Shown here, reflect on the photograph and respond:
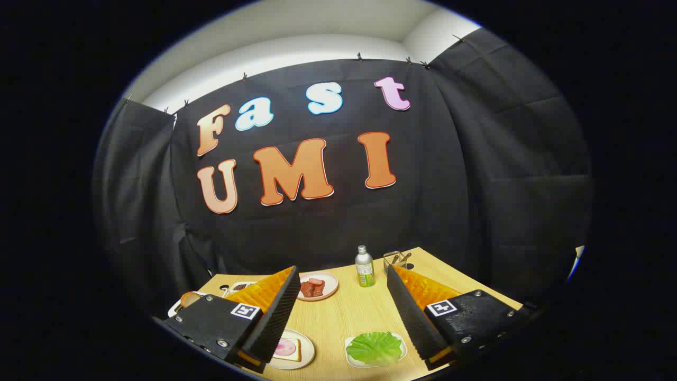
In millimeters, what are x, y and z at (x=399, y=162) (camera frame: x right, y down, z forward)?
(273, -199, 803)

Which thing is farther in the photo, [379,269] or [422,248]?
[422,248]

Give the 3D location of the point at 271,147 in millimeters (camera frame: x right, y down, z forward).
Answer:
(-350, -280, 759)

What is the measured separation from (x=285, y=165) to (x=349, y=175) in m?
0.303

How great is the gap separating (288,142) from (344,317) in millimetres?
845

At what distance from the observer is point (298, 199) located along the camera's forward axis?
0.795 metres

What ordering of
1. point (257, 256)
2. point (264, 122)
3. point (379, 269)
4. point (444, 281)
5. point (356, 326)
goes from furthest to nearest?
point (257, 256), point (264, 122), point (379, 269), point (444, 281), point (356, 326)

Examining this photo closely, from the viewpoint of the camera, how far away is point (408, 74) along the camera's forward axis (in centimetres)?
76.2

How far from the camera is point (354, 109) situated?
2.515 ft

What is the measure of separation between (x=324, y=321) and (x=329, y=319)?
0.017 meters

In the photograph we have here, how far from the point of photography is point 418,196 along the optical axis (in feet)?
2.705

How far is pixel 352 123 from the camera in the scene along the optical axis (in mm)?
772

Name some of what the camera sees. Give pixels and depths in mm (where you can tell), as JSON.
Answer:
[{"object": "green label", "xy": [364, 266], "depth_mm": 525}, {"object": "round white plate", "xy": [307, 355]}, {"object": "wire-framed holder", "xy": [396, 259]}, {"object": "pale wooden table", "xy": [348, 312], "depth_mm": 421}, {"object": "small white tray", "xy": [350, 359]}]

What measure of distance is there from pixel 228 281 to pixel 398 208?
0.939 m

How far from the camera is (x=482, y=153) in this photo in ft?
2.169

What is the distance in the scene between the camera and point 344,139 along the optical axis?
0.776 metres

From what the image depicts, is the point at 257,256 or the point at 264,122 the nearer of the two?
the point at 264,122

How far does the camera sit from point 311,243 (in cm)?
81.7
